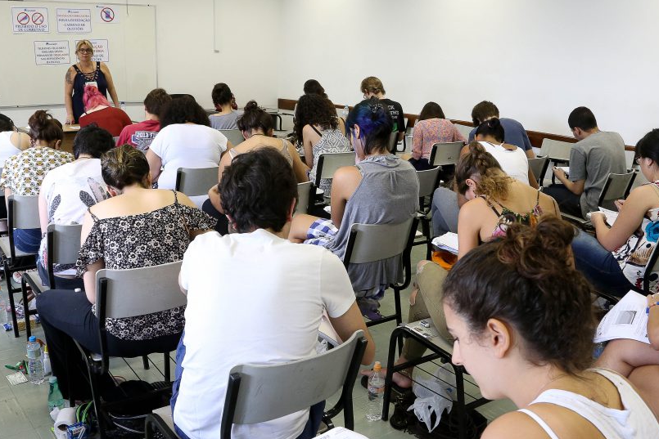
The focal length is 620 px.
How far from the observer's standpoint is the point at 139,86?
8676 millimetres

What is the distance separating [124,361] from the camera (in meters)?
3.15

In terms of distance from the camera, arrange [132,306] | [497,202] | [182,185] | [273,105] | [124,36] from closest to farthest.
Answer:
1. [132,306]
2. [497,202]
3. [182,185]
4. [124,36]
5. [273,105]

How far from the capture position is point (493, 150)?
395cm

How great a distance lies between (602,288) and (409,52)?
4967mm

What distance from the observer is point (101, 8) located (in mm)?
8224

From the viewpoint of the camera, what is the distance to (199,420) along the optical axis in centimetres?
168

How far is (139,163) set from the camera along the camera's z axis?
2457 mm

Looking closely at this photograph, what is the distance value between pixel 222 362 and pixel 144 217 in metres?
0.87

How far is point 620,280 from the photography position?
3.23m

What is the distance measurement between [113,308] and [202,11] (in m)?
7.67

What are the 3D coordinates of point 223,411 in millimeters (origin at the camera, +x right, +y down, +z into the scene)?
(-277, 501, 1590)

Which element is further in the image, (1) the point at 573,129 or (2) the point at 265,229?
(1) the point at 573,129

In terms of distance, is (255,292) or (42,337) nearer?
(255,292)

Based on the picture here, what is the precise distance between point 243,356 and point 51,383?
153cm

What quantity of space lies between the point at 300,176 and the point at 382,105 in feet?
4.85

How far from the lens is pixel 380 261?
3.07 metres

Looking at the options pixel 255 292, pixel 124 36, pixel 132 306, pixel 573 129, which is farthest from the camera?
pixel 124 36

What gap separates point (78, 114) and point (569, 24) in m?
5.48

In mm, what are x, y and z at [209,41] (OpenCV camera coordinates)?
(-1779, -2634, 9166)

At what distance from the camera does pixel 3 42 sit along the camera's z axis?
7.59m

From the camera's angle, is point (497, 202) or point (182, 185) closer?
point (497, 202)

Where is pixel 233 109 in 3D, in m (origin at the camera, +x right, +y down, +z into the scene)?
(-0.92, -1.05, 5.92)
